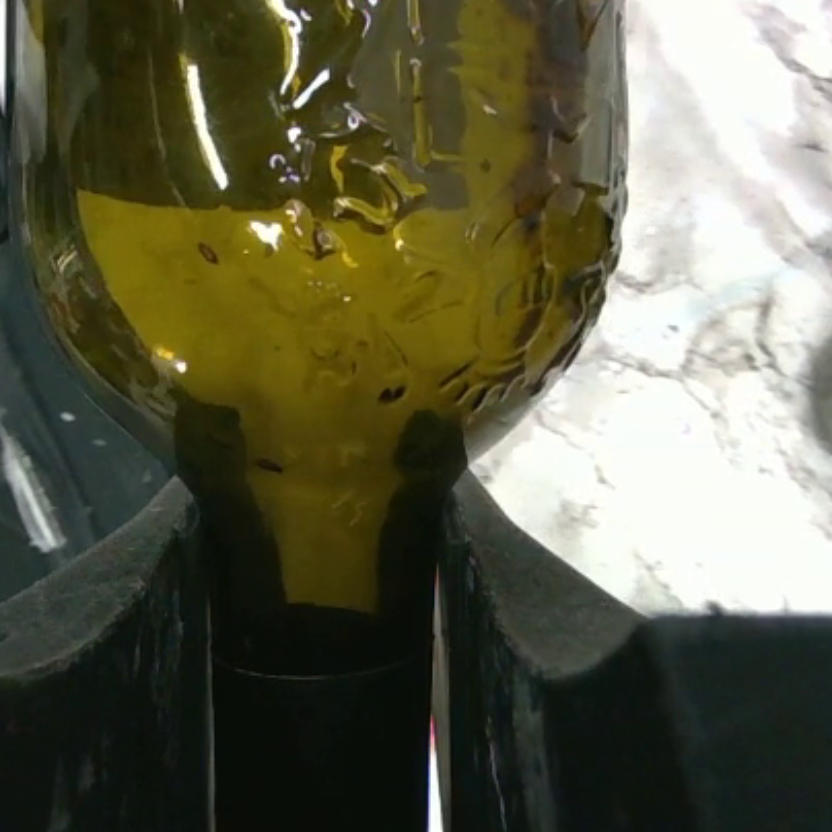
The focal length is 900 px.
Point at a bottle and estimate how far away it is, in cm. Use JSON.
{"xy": [318, 106], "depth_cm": 9.3}
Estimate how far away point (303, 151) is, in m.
0.094
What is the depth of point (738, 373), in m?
0.343
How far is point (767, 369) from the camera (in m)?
0.341
